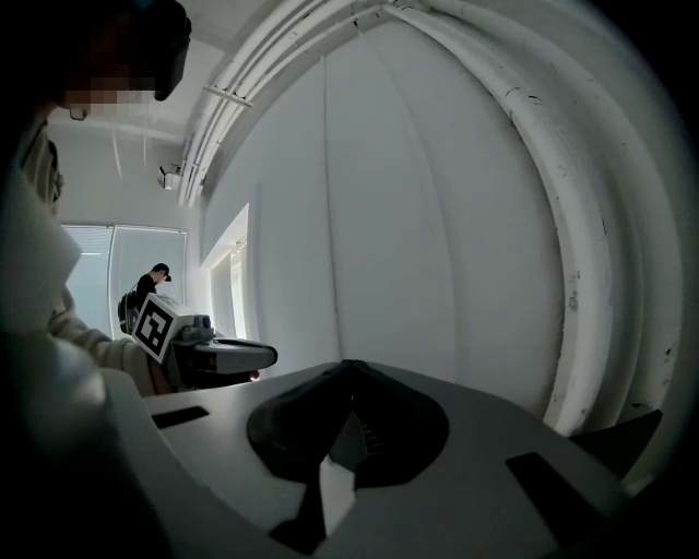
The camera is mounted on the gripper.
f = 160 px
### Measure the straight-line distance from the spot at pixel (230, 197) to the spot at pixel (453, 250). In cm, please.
159.3

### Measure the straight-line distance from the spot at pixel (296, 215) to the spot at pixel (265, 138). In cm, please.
82.2

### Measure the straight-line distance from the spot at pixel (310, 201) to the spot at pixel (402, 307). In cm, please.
44.7

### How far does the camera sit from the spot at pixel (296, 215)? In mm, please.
563

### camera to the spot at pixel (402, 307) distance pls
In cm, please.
35.3

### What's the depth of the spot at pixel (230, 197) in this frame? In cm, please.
111.0

